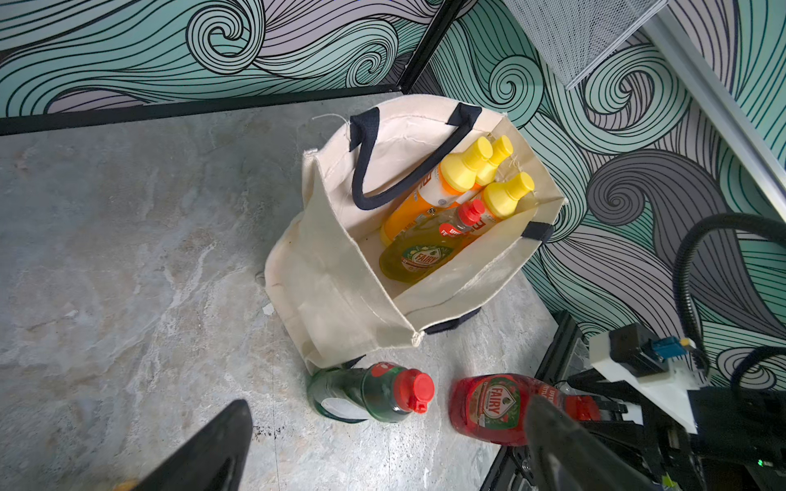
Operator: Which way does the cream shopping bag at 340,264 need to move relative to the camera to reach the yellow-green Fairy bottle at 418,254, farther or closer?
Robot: Farther.
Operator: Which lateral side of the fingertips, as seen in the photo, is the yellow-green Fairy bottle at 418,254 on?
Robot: Right.
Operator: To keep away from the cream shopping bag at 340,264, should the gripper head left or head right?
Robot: Right.
